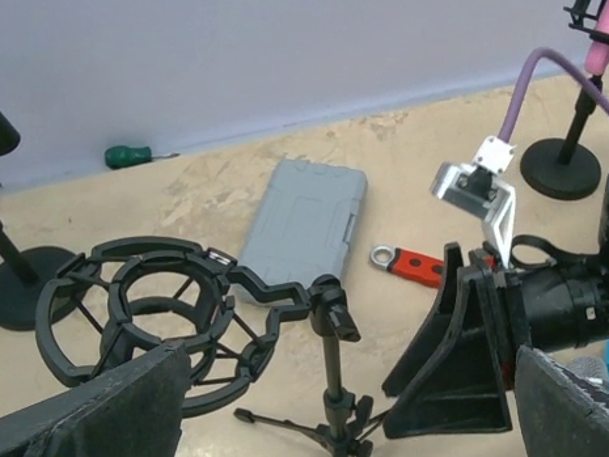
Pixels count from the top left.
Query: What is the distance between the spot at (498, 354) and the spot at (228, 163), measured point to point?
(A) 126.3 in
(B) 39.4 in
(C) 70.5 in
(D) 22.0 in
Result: (D) 22.0 in
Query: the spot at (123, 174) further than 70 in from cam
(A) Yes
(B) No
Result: (B) No
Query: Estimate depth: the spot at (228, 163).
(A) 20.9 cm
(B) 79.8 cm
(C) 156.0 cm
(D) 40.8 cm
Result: (B) 79.8 cm
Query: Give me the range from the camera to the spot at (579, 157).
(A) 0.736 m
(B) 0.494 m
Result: (A) 0.736 m
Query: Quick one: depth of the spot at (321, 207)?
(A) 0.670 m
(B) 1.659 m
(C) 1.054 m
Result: (A) 0.670 m
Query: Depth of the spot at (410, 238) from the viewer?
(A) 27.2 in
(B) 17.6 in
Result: (A) 27.2 in
